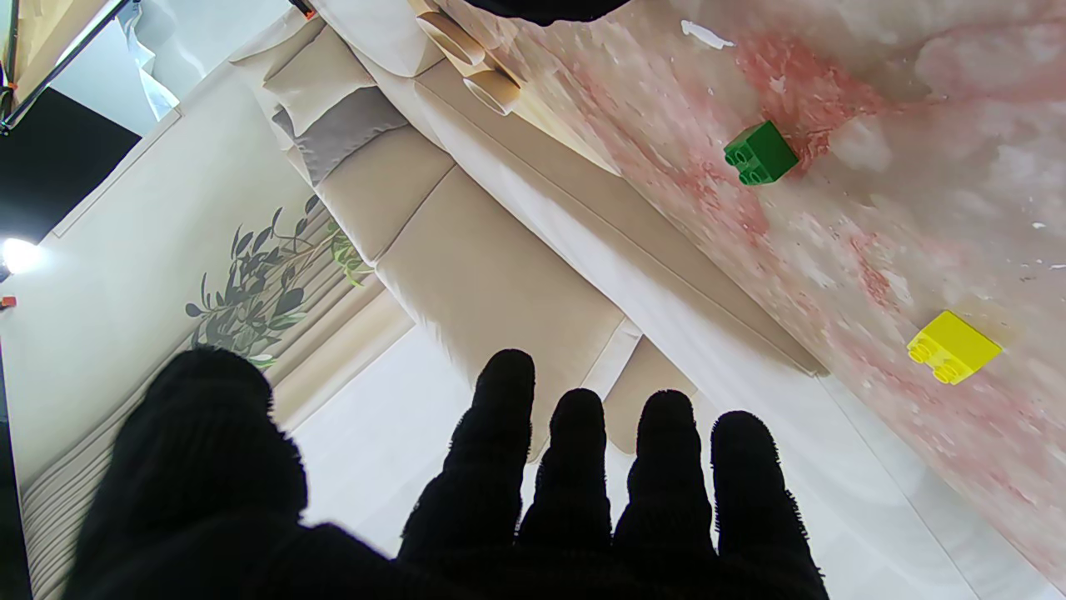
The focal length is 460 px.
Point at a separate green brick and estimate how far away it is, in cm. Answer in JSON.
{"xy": [760, 155], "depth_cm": 26.5}
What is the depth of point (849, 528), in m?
0.446
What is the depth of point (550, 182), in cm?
65.0
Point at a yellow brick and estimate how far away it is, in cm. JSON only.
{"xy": [949, 347], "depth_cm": 24.9}
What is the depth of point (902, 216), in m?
0.228
